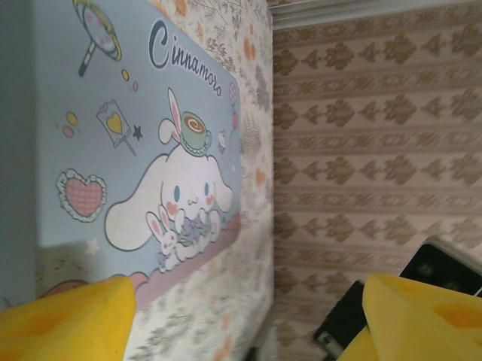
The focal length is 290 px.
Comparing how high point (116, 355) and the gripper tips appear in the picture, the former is lower.
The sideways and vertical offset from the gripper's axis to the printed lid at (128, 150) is 46 millimeters to the left and 34 millimeters up.
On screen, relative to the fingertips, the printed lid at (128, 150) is higher.
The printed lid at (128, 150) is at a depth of 111 millimeters.
